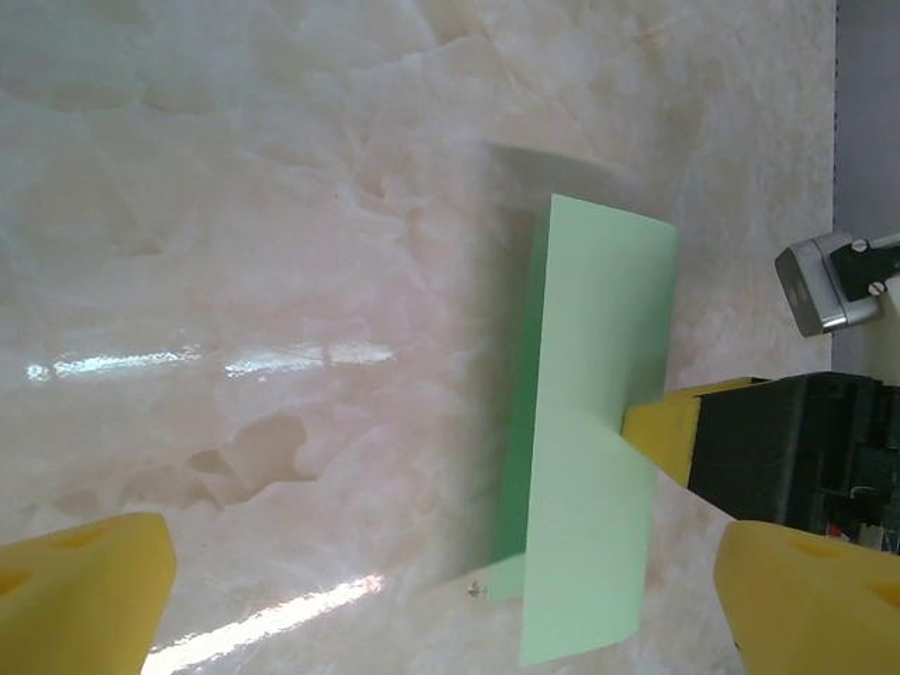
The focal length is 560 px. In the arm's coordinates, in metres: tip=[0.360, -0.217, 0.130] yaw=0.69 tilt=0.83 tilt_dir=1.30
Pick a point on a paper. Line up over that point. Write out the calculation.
Paper: at (611, 259)
Going straight down, the gripper lands at: (209, 441)
Gap right in the picture ≈ 0.146 m
Gap up in the picture ≈ 0.067 m
Picture right, in the arm's axes = (cos(yaw), sin(yaw)) = (cos(0.69), sin(0.69)) = (0.771, 0.637)
Picture up, in the arm's axes = (-sin(yaw), cos(yaw)) = (-0.637, 0.771)
Move = gap right · picture right + gap up · picture up = 0.146 · (0.771, 0.637) + 0.067 · (-0.637, 0.771) = (0.070, 0.145) m
Goal = tip + move = (0.360, -0.217) + (0.070, 0.145) = (0.430, -0.072) m
Length of the move = √(0.070² + 0.145²) = 0.161 m
Lined up before the move (within 0.02 m)? 0.161 ≥ 0.02, so no
